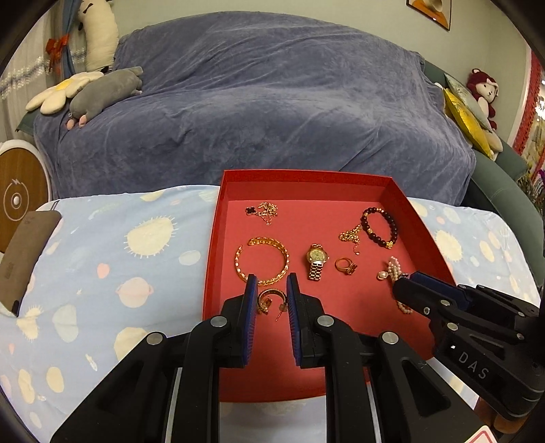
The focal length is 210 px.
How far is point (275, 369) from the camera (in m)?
0.149
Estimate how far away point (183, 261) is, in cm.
21.0
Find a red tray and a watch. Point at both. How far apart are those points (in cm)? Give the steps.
Red tray: pixel (318, 205), depth ≈ 28.7 cm
Watch: pixel (316, 256), depth ≈ 21.4 cm
Offset across the image ≈ 6.3 cm
Depth offset = 28.7 − 21.4 = 7.3 cm
Total distance = √(offset across the image² + depth offset²) = √(6.3² + 7.3²) = 9.6 cm
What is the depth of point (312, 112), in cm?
62.3
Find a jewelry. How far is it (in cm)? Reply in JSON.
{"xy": [388, 245], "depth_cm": 24.0}
